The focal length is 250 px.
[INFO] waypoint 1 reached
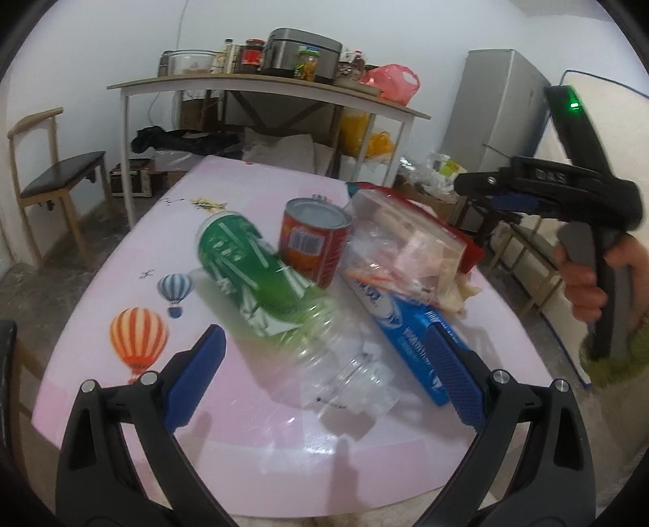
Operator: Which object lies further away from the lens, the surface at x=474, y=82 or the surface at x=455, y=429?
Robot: The surface at x=474, y=82.
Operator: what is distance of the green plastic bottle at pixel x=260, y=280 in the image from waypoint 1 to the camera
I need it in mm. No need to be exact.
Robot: Roughly 189 millimetres.
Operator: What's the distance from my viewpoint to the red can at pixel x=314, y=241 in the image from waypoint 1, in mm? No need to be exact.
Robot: Roughly 218 millimetres.
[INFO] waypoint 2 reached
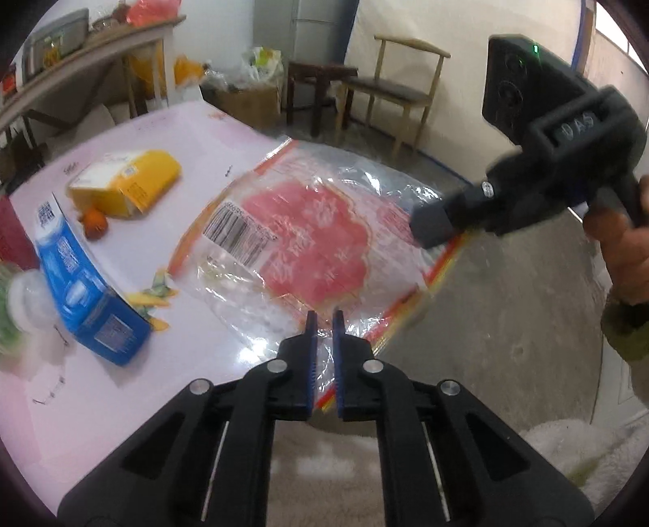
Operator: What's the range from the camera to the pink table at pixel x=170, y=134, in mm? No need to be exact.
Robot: Roughly 294 millimetres.
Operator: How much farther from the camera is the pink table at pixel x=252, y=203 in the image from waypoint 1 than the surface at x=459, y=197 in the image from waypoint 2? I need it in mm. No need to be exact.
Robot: 329 millimetres.
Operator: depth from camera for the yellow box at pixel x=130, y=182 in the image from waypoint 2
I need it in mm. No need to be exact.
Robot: Roughly 163 millimetres.
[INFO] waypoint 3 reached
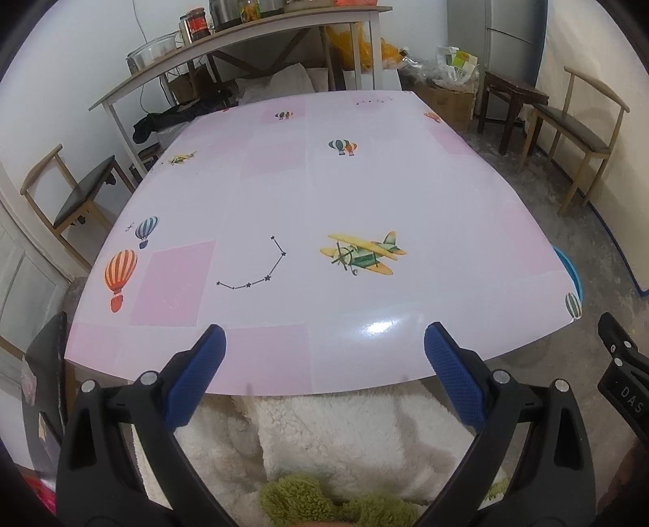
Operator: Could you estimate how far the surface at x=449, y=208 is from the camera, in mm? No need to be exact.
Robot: Roughly 235 millimetres.
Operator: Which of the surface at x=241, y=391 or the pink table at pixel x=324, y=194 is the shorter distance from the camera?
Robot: The surface at x=241, y=391.
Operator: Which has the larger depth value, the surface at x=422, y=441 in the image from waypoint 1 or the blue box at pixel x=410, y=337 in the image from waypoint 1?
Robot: The blue box at pixel x=410, y=337 in the image from waypoint 1.
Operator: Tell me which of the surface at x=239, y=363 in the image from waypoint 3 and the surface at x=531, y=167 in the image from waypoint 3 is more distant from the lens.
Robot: The surface at x=531, y=167 in the image from waypoint 3.
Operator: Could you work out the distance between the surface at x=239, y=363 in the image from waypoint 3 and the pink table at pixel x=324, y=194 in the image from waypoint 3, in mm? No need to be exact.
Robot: Roughly 190 millimetres.
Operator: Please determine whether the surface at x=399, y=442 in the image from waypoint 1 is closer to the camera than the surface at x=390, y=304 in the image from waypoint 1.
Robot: Yes.
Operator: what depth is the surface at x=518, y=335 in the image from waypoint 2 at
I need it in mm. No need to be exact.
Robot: Roughly 667 millimetres.
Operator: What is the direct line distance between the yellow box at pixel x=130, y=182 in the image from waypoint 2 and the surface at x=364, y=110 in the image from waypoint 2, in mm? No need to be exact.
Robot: Roughly 1698 millimetres.
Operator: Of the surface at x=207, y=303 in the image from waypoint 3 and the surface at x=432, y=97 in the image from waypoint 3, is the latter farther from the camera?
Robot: Yes.
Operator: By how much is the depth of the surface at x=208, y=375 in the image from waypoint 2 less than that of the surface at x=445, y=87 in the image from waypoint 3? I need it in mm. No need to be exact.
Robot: 984 millimetres.
